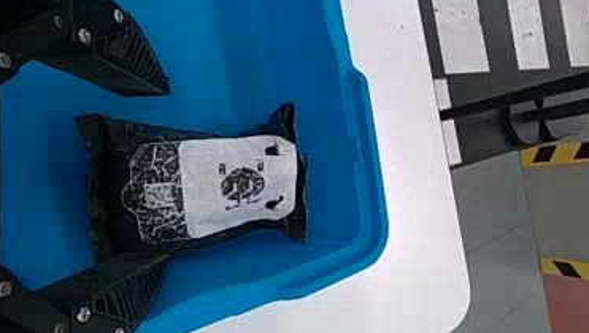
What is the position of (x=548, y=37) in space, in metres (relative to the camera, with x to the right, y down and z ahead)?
(1.657, -0.846, 2.280)

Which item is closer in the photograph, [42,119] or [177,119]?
[42,119]

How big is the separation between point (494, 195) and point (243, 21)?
1.86m

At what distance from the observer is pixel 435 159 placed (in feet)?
1.22

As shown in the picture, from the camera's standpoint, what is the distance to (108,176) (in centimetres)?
18.0

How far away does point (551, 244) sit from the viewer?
1.87m

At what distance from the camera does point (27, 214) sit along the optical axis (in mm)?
177

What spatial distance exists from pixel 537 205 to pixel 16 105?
2.28m

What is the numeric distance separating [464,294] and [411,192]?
13.8 cm

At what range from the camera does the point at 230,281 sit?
0.17 meters

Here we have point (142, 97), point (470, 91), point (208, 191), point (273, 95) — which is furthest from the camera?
point (470, 91)

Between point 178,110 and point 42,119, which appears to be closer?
point 42,119

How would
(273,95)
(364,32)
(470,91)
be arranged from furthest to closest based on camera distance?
(470,91)
(364,32)
(273,95)

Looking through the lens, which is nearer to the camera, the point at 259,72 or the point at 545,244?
the point at 259,72

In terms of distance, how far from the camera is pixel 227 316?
0.17m

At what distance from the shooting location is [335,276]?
0.19 metres

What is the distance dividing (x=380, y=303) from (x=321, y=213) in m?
0.14

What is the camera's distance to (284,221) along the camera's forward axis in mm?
224

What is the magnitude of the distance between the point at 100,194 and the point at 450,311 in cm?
35.3

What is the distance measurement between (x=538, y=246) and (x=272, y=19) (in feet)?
7.35

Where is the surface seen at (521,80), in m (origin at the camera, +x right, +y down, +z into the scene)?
(1.334, -0.510, 2.046)

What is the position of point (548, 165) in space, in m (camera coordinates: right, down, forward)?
(1.341, -0.004, 1.833)

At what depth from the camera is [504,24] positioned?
1.99 metres
